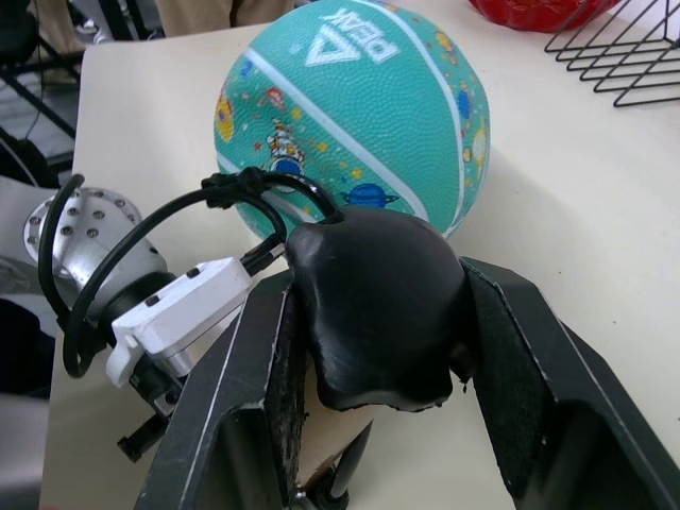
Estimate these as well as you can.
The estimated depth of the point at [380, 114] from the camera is 19.6 cm.
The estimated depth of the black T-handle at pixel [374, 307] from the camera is 7.8 cm.
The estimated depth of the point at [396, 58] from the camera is 19.7 cm.
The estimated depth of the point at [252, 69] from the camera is 21.2 cm.
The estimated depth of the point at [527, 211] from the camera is 33.7 cm.
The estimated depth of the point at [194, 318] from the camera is 16.3 cm.
